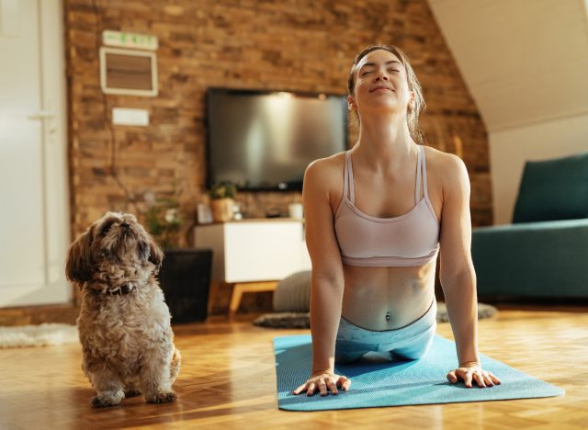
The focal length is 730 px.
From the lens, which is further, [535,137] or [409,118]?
[535,137]

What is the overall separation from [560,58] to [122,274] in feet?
16.3

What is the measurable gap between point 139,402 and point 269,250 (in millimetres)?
3116

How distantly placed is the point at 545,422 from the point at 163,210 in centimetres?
406

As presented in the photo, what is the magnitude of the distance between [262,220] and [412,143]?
3.03 metres

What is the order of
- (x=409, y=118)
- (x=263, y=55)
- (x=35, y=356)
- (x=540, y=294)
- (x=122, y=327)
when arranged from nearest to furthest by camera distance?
(x=122, y=327), (x=409, y=118), (x=35, y=356), (x=540, y=294), (x=263, y=55)

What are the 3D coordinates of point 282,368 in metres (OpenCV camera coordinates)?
(-0.04, 0.53, 2.53)

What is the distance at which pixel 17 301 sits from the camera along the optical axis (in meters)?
4.94

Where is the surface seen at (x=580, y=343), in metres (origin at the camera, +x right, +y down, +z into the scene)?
(1.17, 0.53, 2.98)

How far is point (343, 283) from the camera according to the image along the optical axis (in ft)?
6.73

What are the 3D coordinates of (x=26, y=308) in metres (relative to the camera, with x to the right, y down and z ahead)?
(-1.78, 0.62, 4.84)

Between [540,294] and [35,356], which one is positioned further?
[540,294]

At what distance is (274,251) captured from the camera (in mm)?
5156

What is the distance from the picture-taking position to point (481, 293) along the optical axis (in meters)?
5.39

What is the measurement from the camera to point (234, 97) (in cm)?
562

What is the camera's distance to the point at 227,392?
214 centimetres

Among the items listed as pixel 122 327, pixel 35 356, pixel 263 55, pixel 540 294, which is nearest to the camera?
pixel 122 327

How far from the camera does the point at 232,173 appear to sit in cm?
559

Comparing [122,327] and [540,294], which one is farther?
[540,294]

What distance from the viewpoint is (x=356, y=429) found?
1.55m

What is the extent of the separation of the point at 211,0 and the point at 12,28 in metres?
1.49

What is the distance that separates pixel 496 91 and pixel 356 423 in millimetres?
5502

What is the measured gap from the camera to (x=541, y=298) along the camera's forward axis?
5.69m
